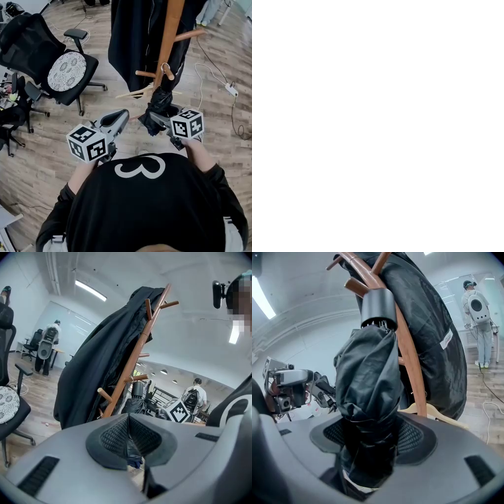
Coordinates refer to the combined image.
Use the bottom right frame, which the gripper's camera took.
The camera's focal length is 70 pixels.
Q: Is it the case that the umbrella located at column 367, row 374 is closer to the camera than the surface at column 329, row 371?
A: yes
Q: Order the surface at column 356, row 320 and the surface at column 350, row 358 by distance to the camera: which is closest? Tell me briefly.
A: The nearer one is the surface at column 350, row 358.
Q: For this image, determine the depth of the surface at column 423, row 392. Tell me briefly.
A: 6.9 inches, roughly.
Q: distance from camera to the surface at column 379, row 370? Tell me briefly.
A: It's 2.7 inches away.
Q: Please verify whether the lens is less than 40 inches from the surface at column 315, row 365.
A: no
